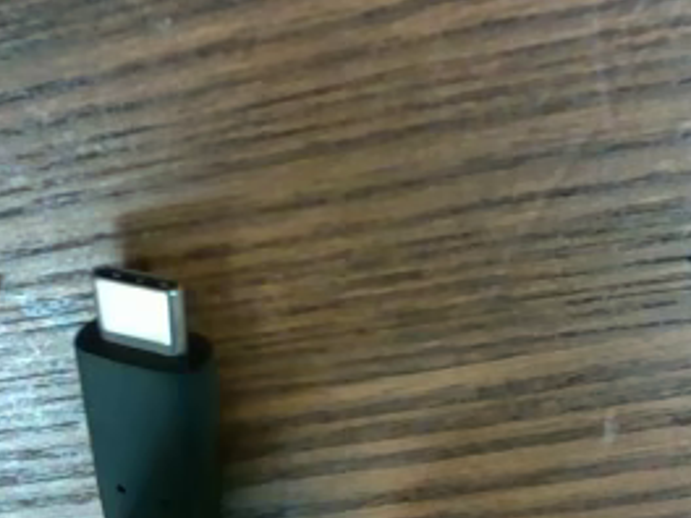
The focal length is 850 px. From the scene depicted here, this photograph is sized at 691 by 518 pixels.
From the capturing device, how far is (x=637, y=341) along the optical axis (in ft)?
0.256

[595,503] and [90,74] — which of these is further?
[595,503]

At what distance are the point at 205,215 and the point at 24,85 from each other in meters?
0.018

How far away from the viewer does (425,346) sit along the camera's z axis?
0.078m

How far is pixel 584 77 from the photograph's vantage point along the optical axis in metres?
0.066

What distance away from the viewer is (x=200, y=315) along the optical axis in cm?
7.6

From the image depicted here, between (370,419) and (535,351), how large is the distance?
0.055ft

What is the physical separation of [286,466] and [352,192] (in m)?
0.031

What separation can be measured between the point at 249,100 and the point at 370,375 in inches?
1.12

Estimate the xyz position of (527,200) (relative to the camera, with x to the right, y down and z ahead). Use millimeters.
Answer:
(14, -5, 71)

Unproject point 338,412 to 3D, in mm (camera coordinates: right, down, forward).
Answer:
(-1, 15, 82)

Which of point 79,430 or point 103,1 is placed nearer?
point 103,1

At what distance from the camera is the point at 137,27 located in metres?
0.063

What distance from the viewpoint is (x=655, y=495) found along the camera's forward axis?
0.287ft

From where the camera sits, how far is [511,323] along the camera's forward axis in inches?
3.03

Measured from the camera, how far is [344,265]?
0.242 ft

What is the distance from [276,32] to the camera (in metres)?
0.064

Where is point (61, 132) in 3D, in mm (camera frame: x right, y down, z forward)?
(-23, -10, 67)

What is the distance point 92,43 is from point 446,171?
2.9 centimetres
